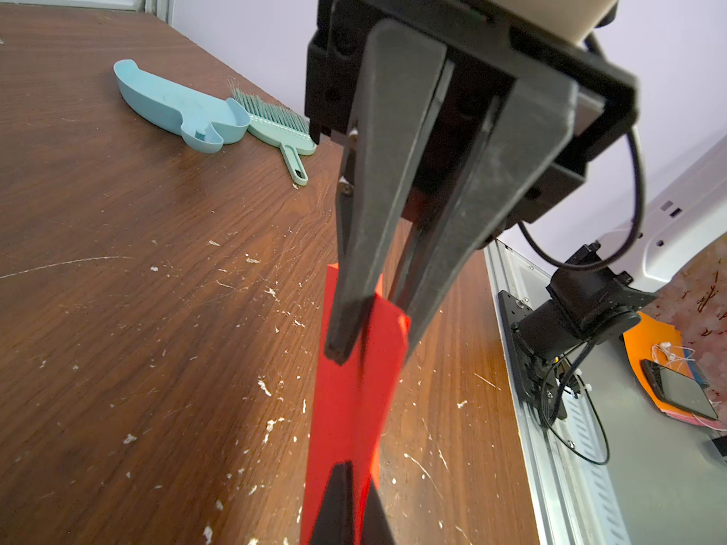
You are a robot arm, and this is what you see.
Q1. From where this photo was taken, how far away is the green hand brush at (274, 119)? (Unit: mm) Leave out the unit.
A1. 481

Q2. Which is farther from the spot the photo was taken from, the surface at (300, 472) or the surface at (108, 37)?
A2. surface at (108, 37)

Q3. Is the surface at (252, 270) farther from the camera than the surface at (126, 352), or is it the other way around?
A3. surface at (252, 270)

Q4. From where this photo was taken, how far away is the surface at (482, 103)? (Unit: mm) Leave out the unit.
A4. 96

Q5. Check: the surface at (59, 470) nearer than 80 millimeters to camera? Yes or no?
A5. no

Q6. Give an estimate of the distance between the surface at (59, 470) and the surface at (252, 270). (Unit: mm) Leave out the unit.
A6. 173

Q7. Tell me how far into the scene the surface at (124, 34) sits, measured from the camera. (Unit: mm) Leave out the unit.
A7. 430

Q8. dist the green hand brush at (274, 119) to the surface at (124, 34)? (Unit: mm) Leave out the unit.
A8. 218

